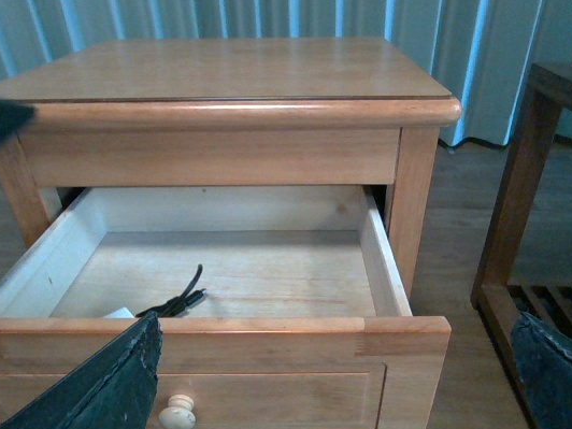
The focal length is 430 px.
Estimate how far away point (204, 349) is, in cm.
28.1
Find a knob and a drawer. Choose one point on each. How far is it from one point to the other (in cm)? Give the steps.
Knob: pixel (176, 419), depth ≈ 29.1 cm
Drawer: pixel (305, 355), depth ≈ 28.4 cm
Offset across the image ≈ 10.0 cm
Depth offset = 29.1 - 28.4 = 0.7 cm
Distance = √(offset across the image² + depth offset²) = √(10.0² + 0.7²) = 10.0 cm
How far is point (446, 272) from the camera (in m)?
1.003
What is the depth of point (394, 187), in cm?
44.6
